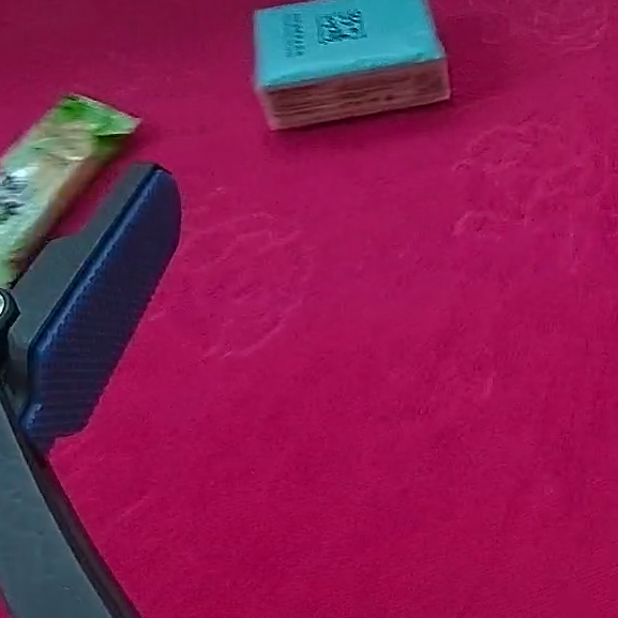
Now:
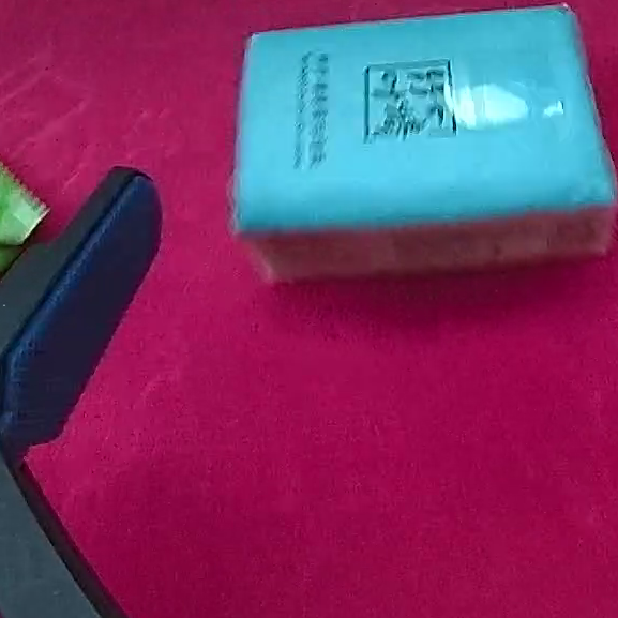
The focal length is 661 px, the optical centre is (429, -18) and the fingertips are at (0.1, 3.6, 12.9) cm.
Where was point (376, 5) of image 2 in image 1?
out of view
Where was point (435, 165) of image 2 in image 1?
[356, 51]
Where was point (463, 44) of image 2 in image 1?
[365, 3]
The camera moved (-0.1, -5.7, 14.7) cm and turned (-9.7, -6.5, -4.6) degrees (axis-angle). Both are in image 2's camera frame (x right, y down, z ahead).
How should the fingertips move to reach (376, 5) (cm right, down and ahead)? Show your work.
In image 1: out of view, so can't triangulate
Depth by eye ≈ 19.9 cm
Right of the camera = (x - centre x) * depth / focal length = (376 - 429) * 19.9 / 661 = -1.6 cm
Down from the camera = (y - centre y) * depth / focal length = (5 - (-18)) * 19.9 / 661 = 0.7 cm
Offset = (right, down, depth) - fingertips = (-1.6, 0.7, 19.9) - (0.1, 3.6, 12.9) = (-1.7, -2.9, 7.0) cm
Would closing now pinch that exact spot? no
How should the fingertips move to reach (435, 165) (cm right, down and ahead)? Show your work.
In image 1: (356, 51)
Lens distortion: small
Corrected for the turn = (356, 51) rotated by (9.7, 6.5, 4.6) degrees = (431, -64)
Parallax in y = -64 - 165 = -229 px
Pixels from centre = -64 - (-18) = -46 px
Depth = (focal length * move down - pixels from centre * move ahead) / parallax = (661 * (-5.7) - (-46) * 14.7) / (-229) = (-3767.7 - (-676.2)) / (-229) = -3091.5 / (-229) = 13.5 cm
Right of the camera = (x - centre x) * depth / focal length = (435 - 429) * 13.5 / 661 = 0.1 cm
Down from the camera = (y - centre y) * depth / focal length = (165 - (-18)) * 13.5 / 661 = 3.7 cm
Offset = (right, down, depth) - fingertips = (0.1, 3.7, 13.5) - (0.1, 3.6, 12.9) = (0.0, 0.1, 0.6) cm
Would closing now pinch that exact spot? maybe
